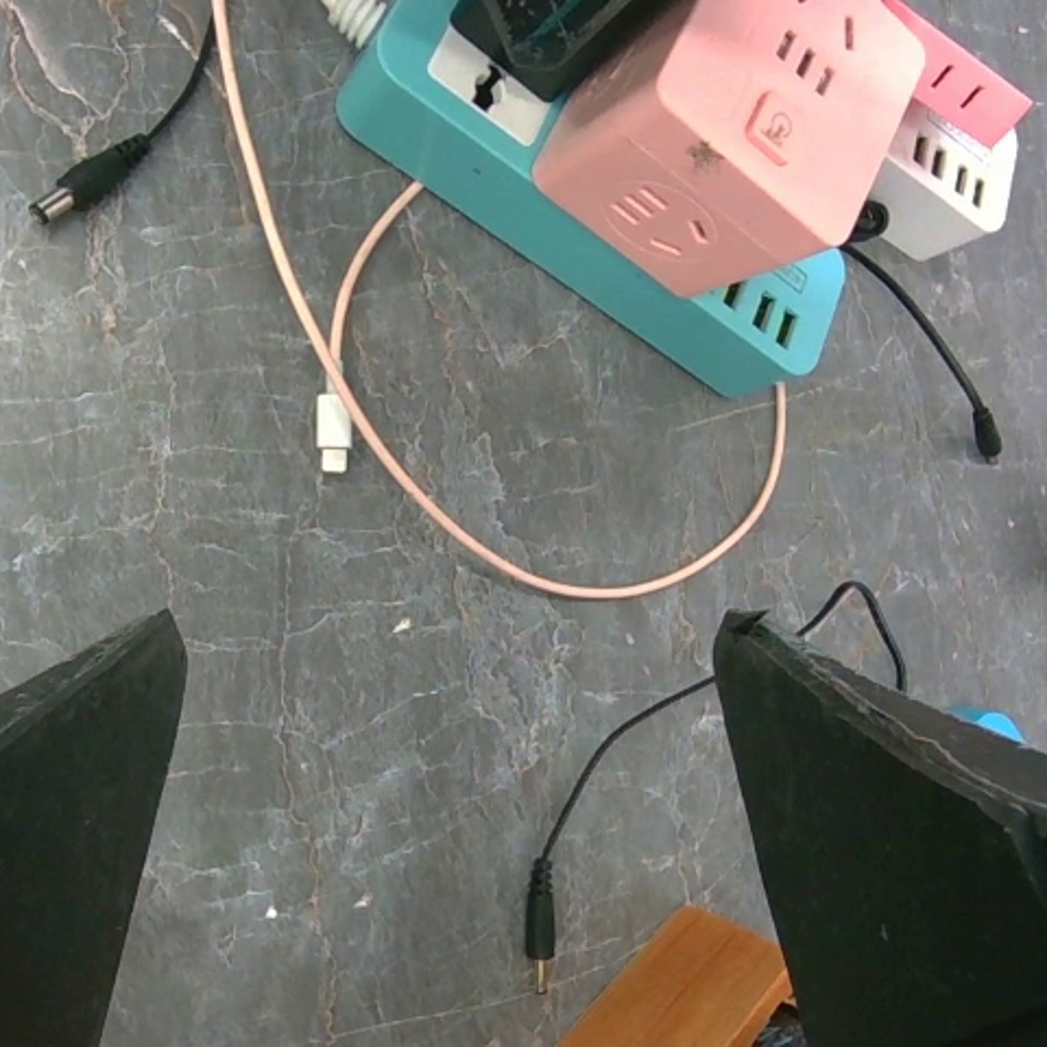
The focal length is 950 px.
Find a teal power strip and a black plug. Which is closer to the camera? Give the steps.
Teal power strip: at (742, 332), depth ≈ 27.5 cm
Black plug: at (92, 179), depth ≈ 22.8 cm
Compare the depths: 22.8 < 27.5
Closer to the camera: black plug
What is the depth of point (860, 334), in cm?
34.4
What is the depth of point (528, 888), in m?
0.268
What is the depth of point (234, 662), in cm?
23.7
